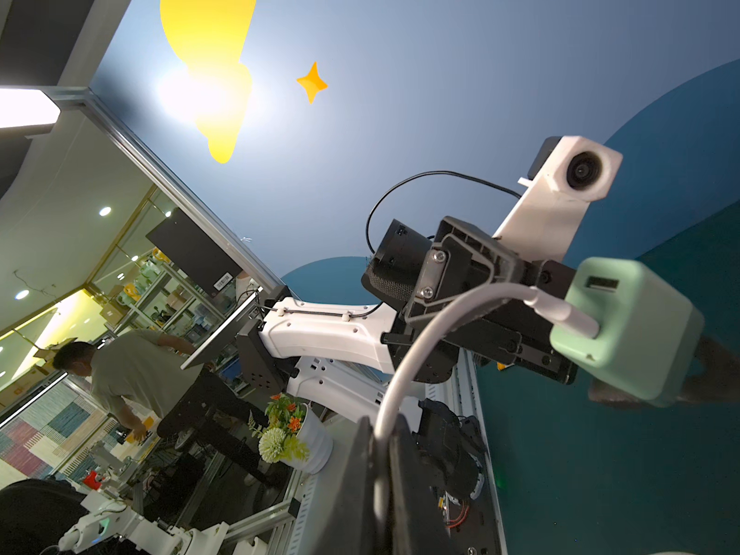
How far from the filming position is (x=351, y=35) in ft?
1.701

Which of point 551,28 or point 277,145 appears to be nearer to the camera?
point 551,28

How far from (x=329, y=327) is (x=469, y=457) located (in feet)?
1.025

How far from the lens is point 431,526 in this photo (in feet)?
0.213

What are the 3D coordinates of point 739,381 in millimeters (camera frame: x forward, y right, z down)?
(136, 162, 42)

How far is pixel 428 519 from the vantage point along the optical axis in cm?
6.6

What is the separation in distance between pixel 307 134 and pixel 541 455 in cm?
64.7

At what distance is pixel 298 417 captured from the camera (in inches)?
31.78

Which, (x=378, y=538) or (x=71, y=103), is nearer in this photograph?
(x=378, y=538)

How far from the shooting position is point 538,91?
512mm

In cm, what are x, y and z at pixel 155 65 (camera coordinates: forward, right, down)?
(59.0, -41.6, -38.4)

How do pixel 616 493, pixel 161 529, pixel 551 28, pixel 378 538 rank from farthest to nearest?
pixel 161 529
pixel 551 28
pixel 616 493
pixel 378 538

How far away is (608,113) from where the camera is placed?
505mm

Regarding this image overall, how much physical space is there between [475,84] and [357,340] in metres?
0.460

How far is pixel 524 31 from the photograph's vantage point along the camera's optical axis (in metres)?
0.482

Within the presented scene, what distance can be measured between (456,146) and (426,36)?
177 millimetres

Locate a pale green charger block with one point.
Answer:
(628,327)

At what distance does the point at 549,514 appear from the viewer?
414 millimetres
